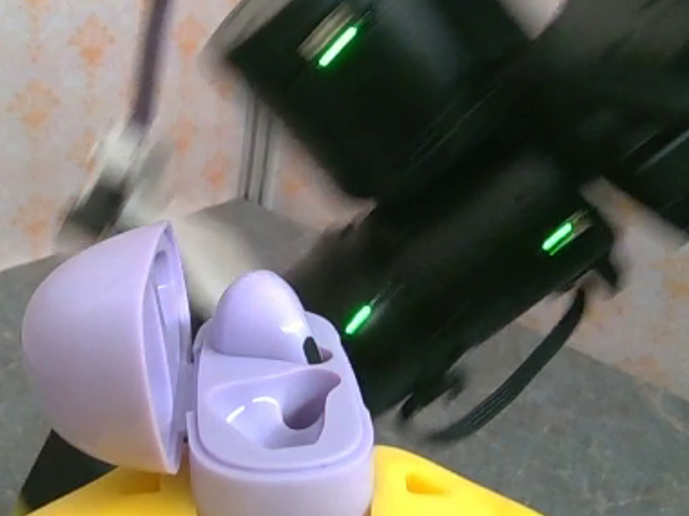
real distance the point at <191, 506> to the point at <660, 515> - 58.0 centimetres
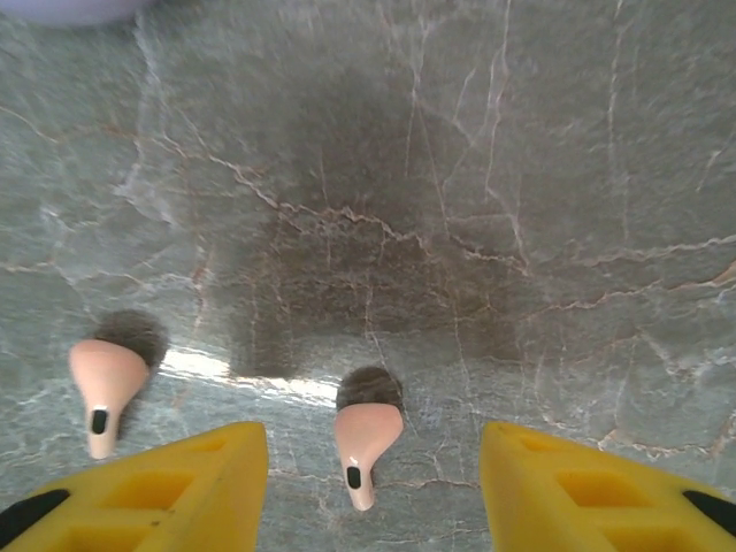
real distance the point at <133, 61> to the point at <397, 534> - 13.2 centimetres
